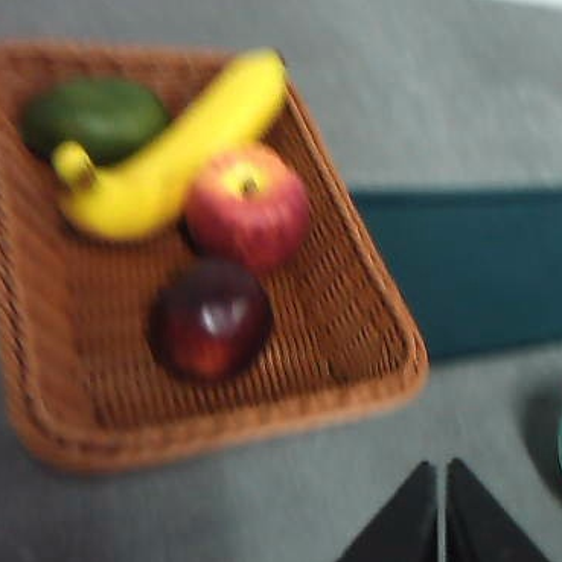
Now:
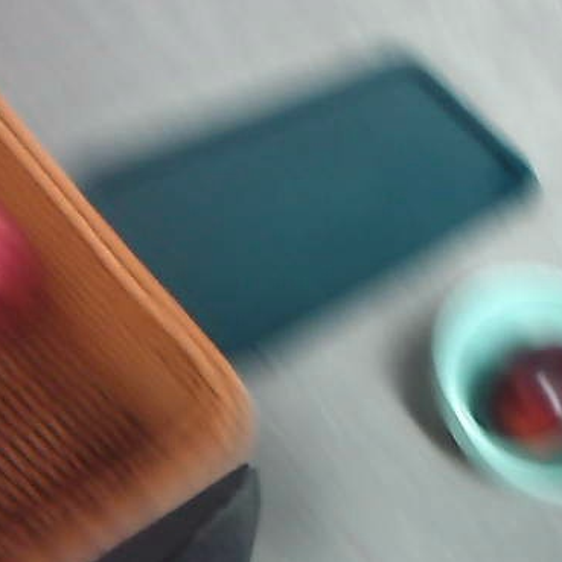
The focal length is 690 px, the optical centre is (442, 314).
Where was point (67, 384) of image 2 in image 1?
[285, 316]
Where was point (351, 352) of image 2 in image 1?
[488, 376]
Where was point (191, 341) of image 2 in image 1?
[397, 303]
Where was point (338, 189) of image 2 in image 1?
[507, 261]
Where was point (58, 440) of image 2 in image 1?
[269, 350]
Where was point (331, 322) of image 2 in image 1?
[478, 349]
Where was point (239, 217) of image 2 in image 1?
[430, 254]
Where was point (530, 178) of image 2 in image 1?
out of view
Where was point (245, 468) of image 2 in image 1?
on the gripper
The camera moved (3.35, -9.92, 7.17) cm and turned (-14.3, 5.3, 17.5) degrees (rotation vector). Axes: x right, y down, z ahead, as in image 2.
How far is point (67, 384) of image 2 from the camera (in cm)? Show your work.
In image 1: (285, 316)
Lens distortion: small
Corrected for the turn = (285, 316) rotated by (14.3, -5.3, -17.5) degrees = (194, 201)
Shift in y = 201 - 384 = -183 px
Pixels from centre = 201 - 314 = -113 px
Depth = (focal length × move down - pixels from centre × move ahead) / shift = (690 × (-9.92) - (-113) × 7.17) / (-183) = (-6844.8 - (-810.21)) / (-183) = -6034.59 / (-183) = 33.0 cm
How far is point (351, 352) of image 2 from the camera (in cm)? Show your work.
In image 1: (488, 376)
Lens distortion: small
Corrected for the turn = (488, 376) rotated by (14.3, -5.3, -17.5) degrees = (415, 198)
Shift in y = 198 - 352 = -154 px
Pixels from centre = 198 - 314 = -116 px
Depth = (focal length × move down - pixels from centre × move ahead) / shift = (690 × (-9.92) - (-116) × 7.17) / (-154) = (-6844.8 - (-831.72)) / (-154) = -6013.08 / (-154) = 39.0 cm
